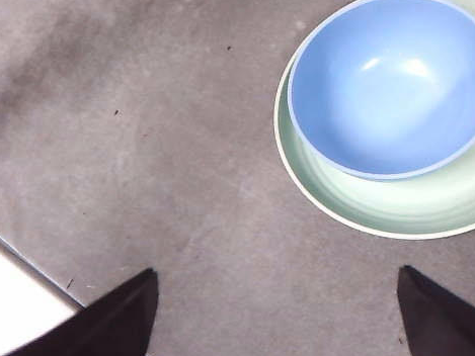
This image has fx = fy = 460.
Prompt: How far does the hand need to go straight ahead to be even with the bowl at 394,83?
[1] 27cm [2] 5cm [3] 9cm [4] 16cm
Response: 1

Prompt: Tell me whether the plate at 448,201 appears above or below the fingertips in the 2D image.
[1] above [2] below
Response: 1

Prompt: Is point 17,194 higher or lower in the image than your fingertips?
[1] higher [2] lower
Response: 1

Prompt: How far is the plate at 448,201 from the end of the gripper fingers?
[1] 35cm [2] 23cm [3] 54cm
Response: 2

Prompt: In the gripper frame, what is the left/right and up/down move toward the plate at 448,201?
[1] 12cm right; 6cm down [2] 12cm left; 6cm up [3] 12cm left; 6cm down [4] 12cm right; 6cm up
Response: 1

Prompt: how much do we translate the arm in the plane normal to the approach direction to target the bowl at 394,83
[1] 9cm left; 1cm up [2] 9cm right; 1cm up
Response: 2

